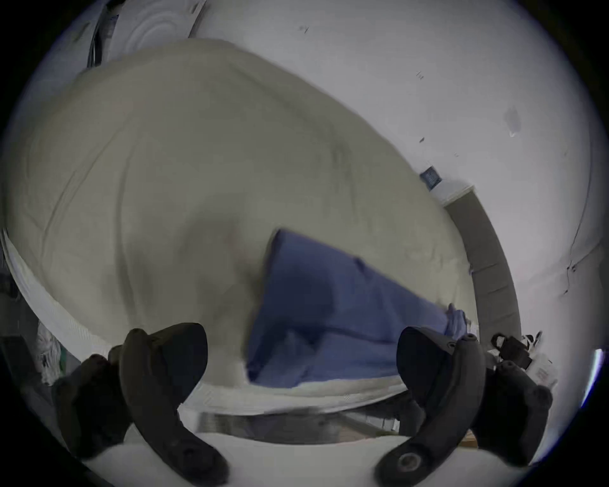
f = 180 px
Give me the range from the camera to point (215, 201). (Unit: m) Roughly 0.171m from the viewpoint.
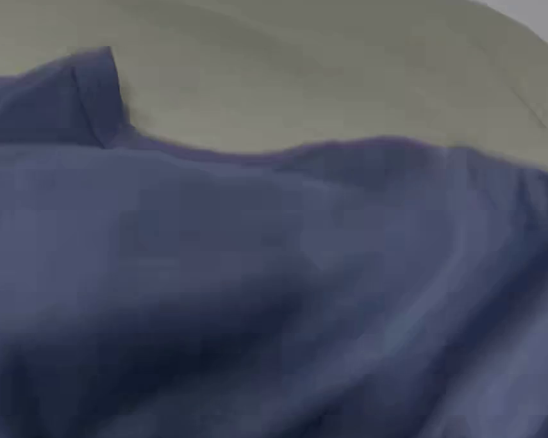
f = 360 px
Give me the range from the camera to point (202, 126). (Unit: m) Roughly 0.152m from the viewpoint.
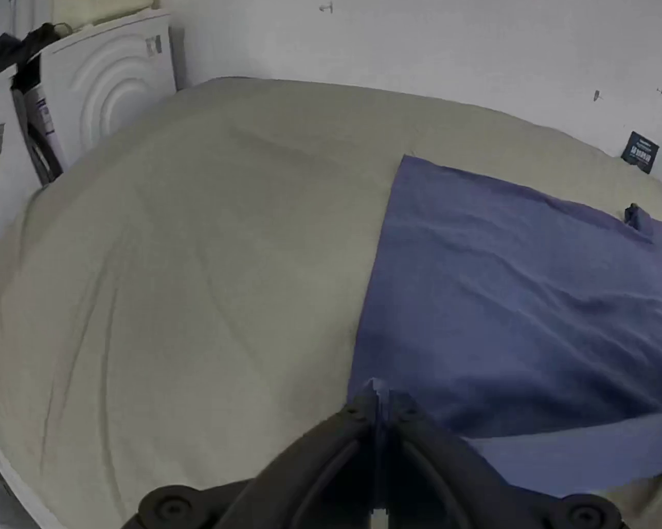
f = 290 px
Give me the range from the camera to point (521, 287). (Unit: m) Roughly 0.253m from the viewpoint.
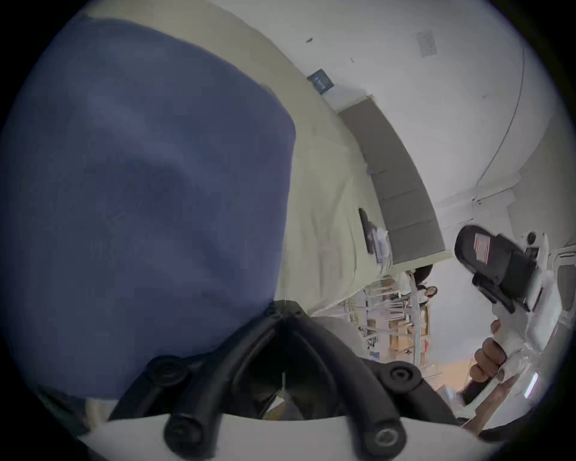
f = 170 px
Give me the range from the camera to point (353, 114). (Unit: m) Roughly 0.958m from the viewpoint.
